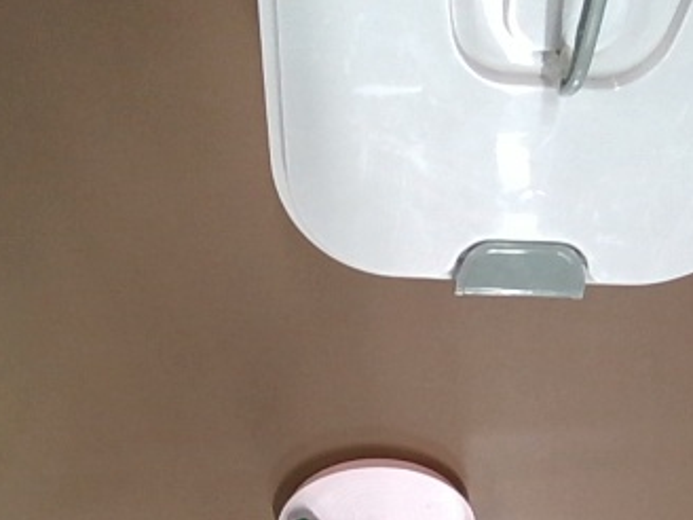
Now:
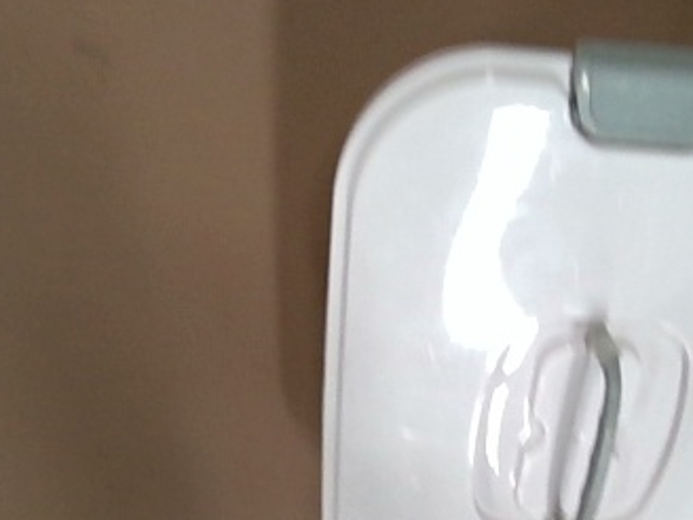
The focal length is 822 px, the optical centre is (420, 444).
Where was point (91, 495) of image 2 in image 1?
[13, 130]
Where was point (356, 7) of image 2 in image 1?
out of view
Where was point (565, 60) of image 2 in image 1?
out of view
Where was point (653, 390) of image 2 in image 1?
out of view
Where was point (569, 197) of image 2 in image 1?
out of view
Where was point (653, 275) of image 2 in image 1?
out of view
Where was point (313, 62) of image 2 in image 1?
out of view
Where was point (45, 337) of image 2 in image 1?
out of view
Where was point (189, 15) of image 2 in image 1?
out of view
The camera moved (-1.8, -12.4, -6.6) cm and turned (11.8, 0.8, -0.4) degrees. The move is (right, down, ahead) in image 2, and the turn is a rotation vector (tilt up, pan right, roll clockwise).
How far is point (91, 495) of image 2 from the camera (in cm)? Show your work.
Match in image 1: (13, 130)
Lens distortion: small
Corrected for the turn = (13, 130) rotated by (-11.8, -0.8, 0.4) degrees = (23, 308)
Parallax in y = 308 - 495 = -187 px
Pixels from centre = 308 - 444 = -136 px
Depth = (focal length * move down - pixels from centre * move ahead) / parallax = (822 * (-12.4) - (-136) * (-6.6)) / (-187) = (-10192.8 - 897.6) / (-187) = -11090.4 / (-187) = 59.3 cm
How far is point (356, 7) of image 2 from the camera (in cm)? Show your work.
Match in image 1: out of view, so can't triangulate
Depth by eye ~ 41.9 cm
